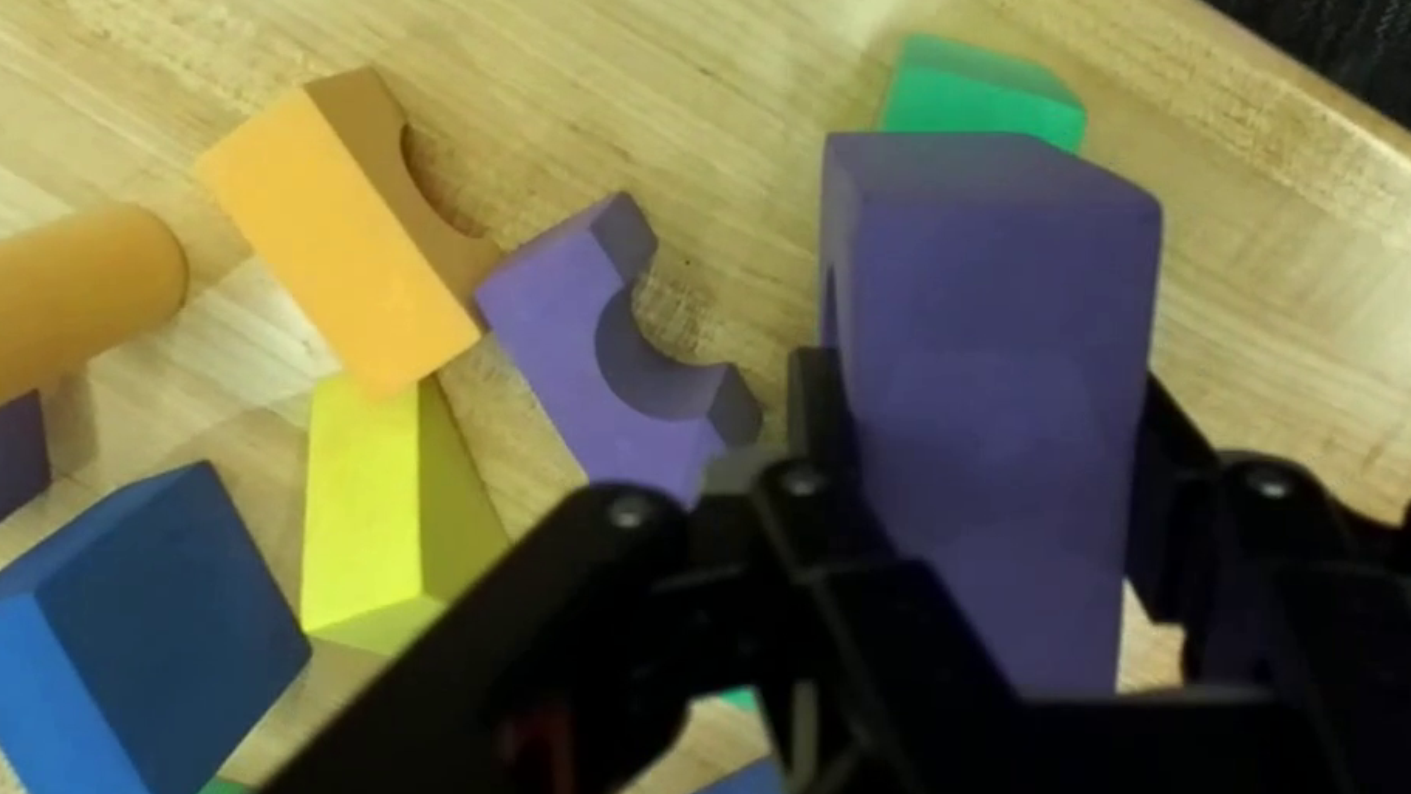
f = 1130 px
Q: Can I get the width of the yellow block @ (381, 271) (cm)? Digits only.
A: 4.1
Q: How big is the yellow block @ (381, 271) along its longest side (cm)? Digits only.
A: 7.4
